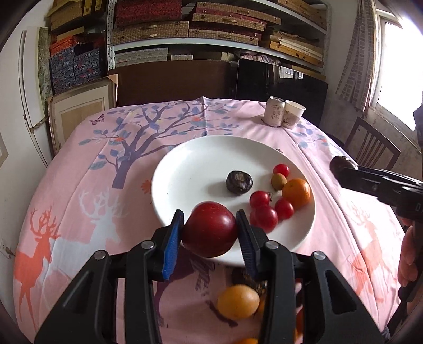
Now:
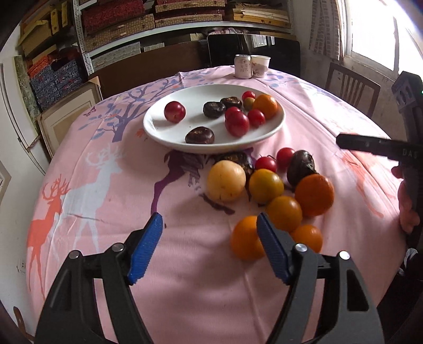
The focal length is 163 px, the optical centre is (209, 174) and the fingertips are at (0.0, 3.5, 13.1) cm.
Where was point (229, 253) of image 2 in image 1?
out of view
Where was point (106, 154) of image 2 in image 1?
[103, 204]
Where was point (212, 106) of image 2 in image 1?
[238, 180]
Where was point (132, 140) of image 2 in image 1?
[136, 195]
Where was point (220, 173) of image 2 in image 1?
[235, 300]
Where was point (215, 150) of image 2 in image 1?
[231, 264]
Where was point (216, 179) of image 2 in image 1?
[231, 307]
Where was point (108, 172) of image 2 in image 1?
[104, 234]
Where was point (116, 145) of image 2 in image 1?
[116, 194]
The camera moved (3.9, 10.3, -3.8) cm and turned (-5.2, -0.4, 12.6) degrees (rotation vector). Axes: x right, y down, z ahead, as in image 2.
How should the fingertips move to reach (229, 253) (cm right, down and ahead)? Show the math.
Same point in image 1: out of view, so can't triangulate
Depth by eye: about 14.0 cm
Right of the camera: about 1.9 cm
Down from the camera: about 7.4 cm
Offset = (right, down, depth) - fingertips = (1.9, 7.4, 14.0) - (0.0, 3.5, 13.1) = (1.9, 3.9, 0.9) cm
If I closed now, would that point be between the fingertips? no
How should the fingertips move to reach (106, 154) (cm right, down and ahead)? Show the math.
Same point in image 1: (103, 204)
Lens distortion: too large to triangulate
Depth by eye: about 26.5 cm
Right of the camera: about -19.6 cm
Down from the camera: about -3.8 cm
Offset = (right, down, depth) - fingertips = (-19.6, -3.8, 26.5) - (0.0, 3.5, 13.1) = (-19.6, -7.3, 13.4) cm
If I closed now, would that point be between the fingertips? no
